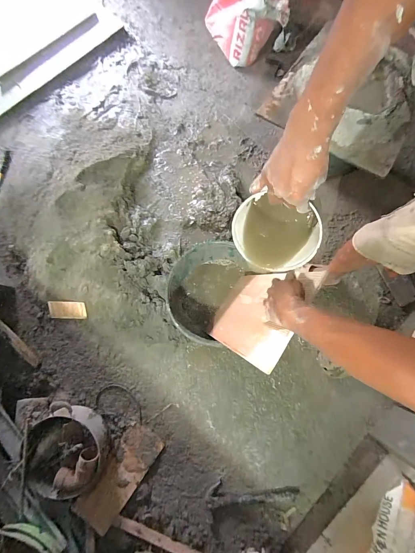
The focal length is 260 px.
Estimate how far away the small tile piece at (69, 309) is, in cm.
106.8
